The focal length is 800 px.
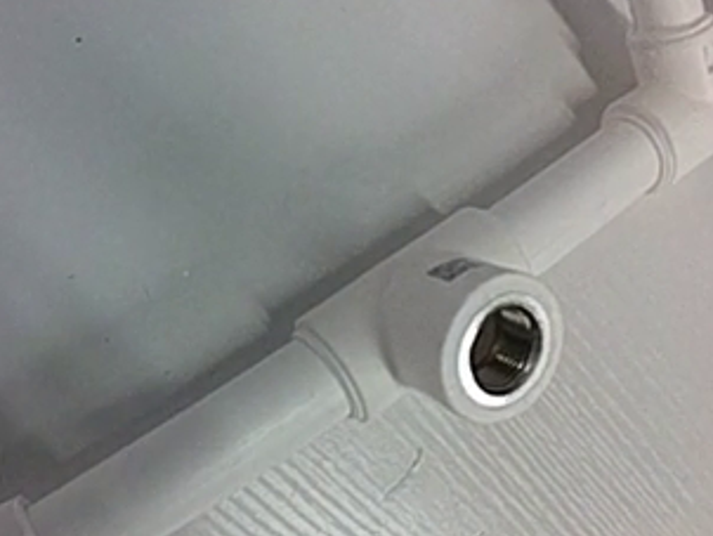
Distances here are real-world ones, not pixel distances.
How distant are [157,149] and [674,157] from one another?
165 millimetres

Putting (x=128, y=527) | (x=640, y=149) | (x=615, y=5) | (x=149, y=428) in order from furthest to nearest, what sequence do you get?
(x=615, y=5) > (x=640, y=149) > (x=149, y=428) > (x=128, y=527)

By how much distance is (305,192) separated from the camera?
0.784ft

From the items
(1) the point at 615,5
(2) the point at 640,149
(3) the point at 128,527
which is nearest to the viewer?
(3) the point at 128,527

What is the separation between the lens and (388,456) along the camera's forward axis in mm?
234

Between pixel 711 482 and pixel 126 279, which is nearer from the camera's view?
pixel 126 279

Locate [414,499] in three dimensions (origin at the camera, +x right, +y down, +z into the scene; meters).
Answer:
(0.018, 0.069, 0.234)

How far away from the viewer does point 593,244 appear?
0.27 meters

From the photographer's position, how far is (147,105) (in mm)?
229

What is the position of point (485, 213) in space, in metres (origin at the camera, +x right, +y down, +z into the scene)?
(0.037, -0.015, 0.230)

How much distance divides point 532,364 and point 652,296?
0.10m

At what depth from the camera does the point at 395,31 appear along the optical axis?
0.839 feet

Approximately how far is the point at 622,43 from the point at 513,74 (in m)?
0.05

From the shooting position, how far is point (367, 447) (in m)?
0.23

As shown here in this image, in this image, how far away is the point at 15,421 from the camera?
205 millimetres

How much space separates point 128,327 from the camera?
0.716 feet

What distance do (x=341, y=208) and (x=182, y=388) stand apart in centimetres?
7.1

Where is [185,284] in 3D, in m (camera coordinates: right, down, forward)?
(-0.049, 0.005, 0.225)

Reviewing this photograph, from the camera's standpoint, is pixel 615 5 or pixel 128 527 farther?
pixel 615 5

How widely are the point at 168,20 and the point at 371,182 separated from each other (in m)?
0.08

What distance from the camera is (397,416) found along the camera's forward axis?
23.7 cm

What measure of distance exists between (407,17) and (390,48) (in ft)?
0.04

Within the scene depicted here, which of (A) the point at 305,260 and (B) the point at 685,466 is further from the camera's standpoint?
(B) the point at 685,466
